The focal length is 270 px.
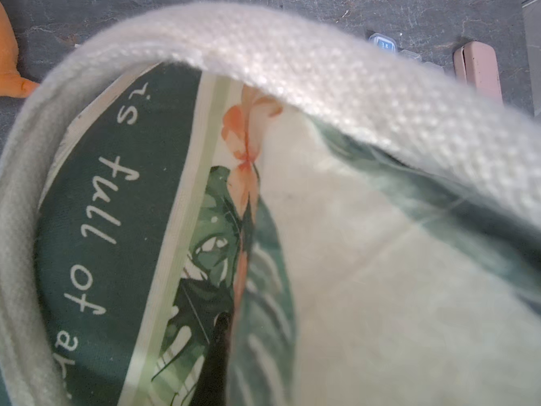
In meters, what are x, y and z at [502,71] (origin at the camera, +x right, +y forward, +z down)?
(0.449, 0.576, -0.245)

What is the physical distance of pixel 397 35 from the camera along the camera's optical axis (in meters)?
0.44

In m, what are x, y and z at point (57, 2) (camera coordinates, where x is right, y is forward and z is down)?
(-0.214, 0.232, -0.189)

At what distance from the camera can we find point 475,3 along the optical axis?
543 millimetres

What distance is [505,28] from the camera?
58.8 cm

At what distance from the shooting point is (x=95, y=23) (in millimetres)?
248

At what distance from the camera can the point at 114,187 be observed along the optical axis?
99 millimetres

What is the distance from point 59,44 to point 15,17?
0.04 m

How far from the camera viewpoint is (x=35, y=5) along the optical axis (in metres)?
0.22

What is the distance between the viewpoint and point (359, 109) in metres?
0.05

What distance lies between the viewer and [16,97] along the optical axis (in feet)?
0.69

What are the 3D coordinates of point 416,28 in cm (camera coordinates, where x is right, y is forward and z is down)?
(24.1, 46.4, -27.4)

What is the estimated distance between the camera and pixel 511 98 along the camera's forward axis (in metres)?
0.59
